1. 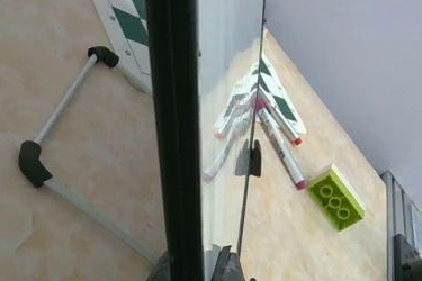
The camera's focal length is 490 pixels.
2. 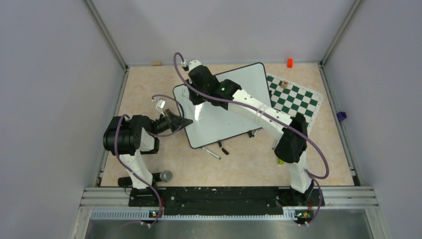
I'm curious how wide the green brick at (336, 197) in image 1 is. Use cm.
about 4.0cm
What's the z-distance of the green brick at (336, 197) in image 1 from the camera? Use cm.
about 53.8cm
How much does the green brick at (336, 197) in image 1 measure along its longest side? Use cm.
about 6.9cm
